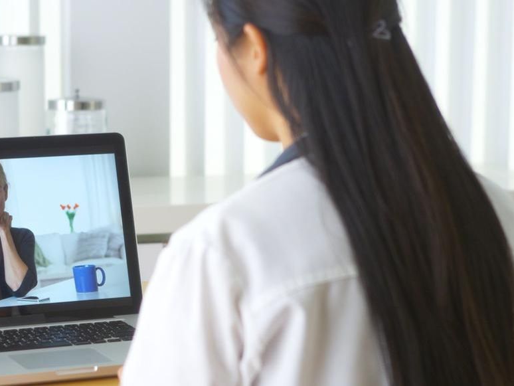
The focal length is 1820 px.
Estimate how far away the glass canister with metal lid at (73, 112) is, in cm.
340.1
